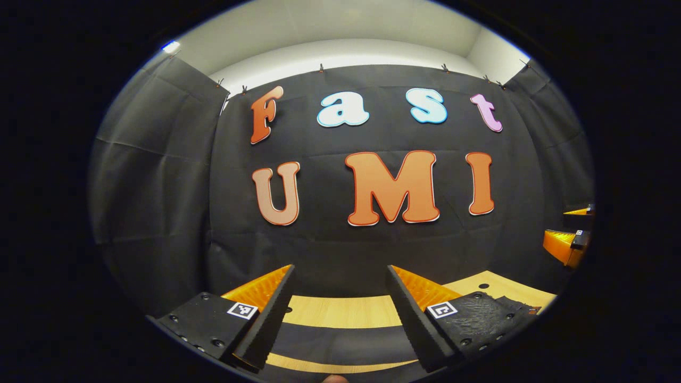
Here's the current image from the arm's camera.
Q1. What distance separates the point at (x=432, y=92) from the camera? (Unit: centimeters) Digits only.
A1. 68.6

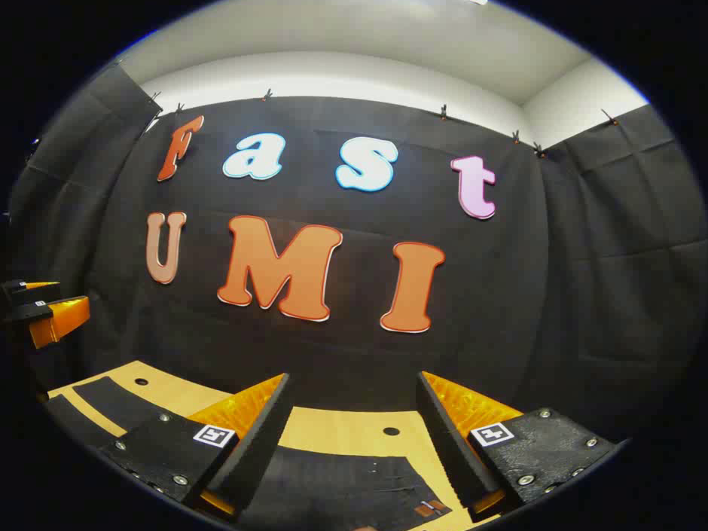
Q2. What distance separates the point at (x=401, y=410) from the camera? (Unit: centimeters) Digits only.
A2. 70.2

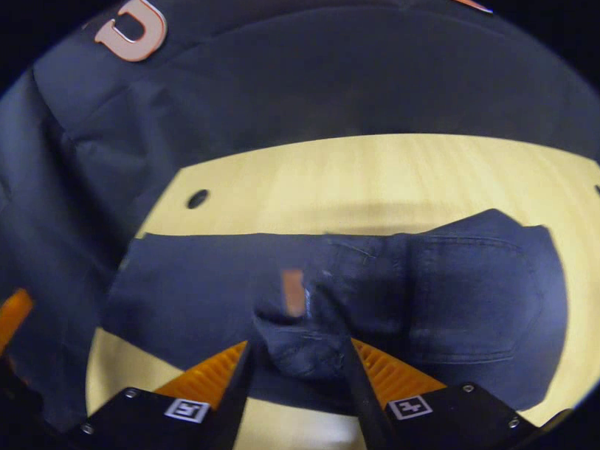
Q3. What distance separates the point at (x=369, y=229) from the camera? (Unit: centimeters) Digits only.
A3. 23.6

